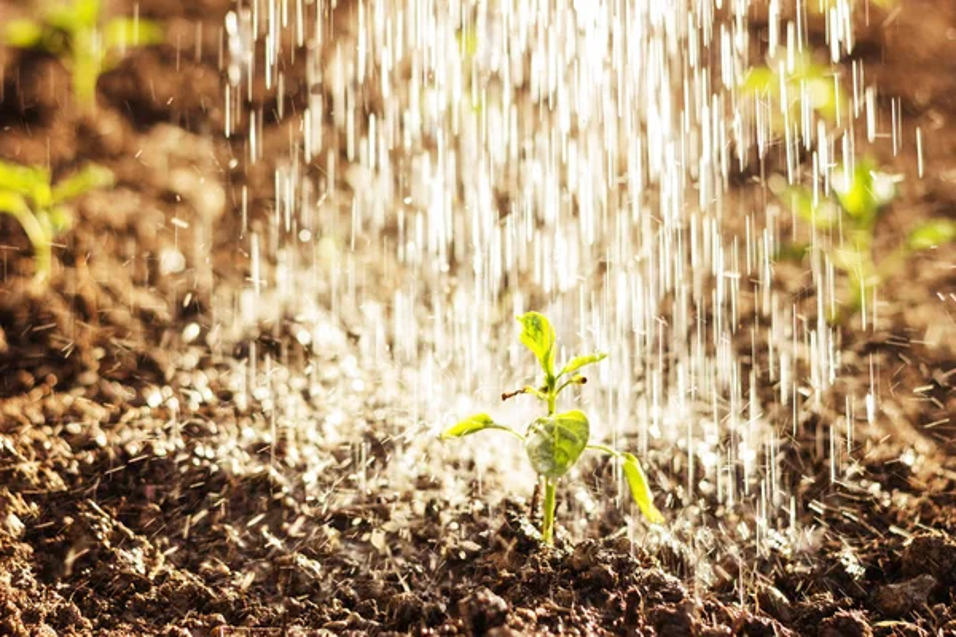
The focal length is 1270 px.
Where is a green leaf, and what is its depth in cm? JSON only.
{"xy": [556, 443], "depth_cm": 74.2}
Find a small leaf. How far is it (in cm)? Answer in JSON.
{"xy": [641, 489], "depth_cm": 75.7}
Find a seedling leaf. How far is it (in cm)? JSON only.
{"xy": [475, 427], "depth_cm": 78.1}
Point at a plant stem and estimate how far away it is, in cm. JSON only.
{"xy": [548, 511], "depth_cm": 79.4}
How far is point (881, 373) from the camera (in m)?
1.040
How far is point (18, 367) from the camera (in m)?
0.949
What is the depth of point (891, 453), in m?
0.948
